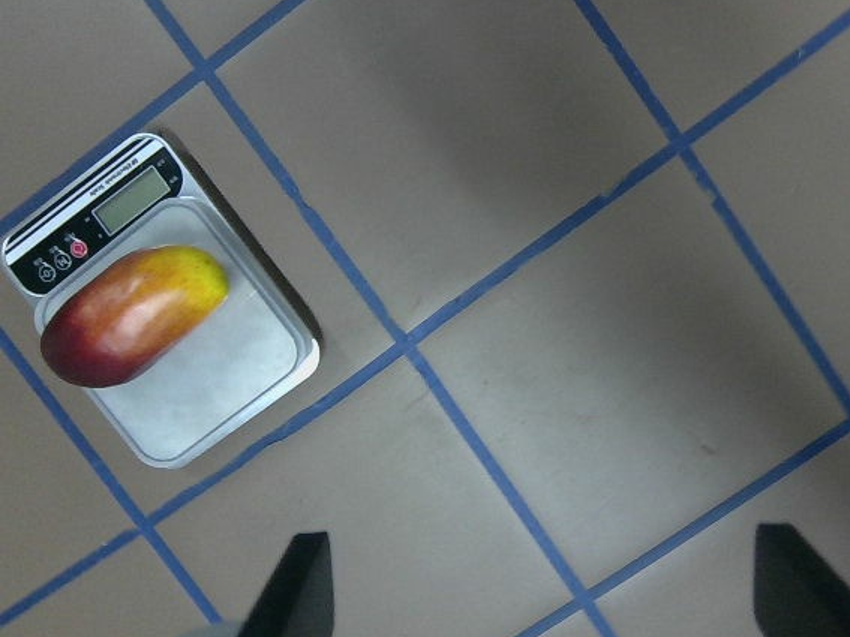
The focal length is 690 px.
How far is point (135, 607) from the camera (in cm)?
53.1
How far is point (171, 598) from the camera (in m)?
0.53
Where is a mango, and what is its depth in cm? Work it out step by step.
Location: (141, 306)
Edges: (59, 376), (205, 251)
Size in pixels = √((205 − 59)² + (376 − 251)²) = 192 px
True size ≈ 11.6 cm
Depth = focal length × true size / size in pixels = 690 × 11.6 / 192 = 41.7 cm
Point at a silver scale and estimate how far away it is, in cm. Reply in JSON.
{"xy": [141, 198], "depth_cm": 47.7}
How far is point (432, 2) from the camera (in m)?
0.48
